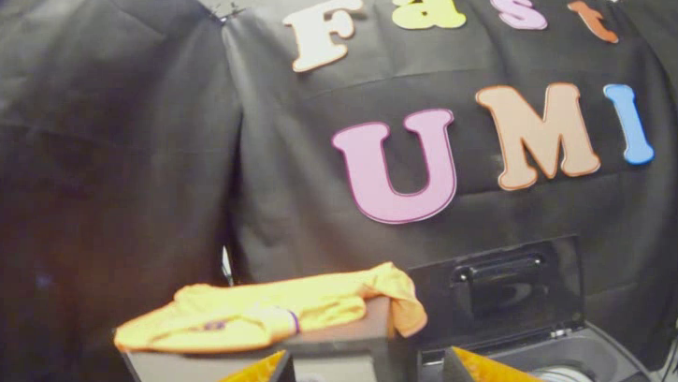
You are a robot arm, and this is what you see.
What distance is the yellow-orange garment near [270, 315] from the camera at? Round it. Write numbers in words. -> eleven inches
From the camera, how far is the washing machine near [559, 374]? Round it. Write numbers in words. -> fourteen inches
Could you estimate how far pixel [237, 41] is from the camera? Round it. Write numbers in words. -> thirty-five inches
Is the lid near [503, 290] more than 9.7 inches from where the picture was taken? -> yes
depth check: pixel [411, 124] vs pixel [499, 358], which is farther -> pixel [411, 124]
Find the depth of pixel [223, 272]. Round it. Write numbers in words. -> twenty-eight inches
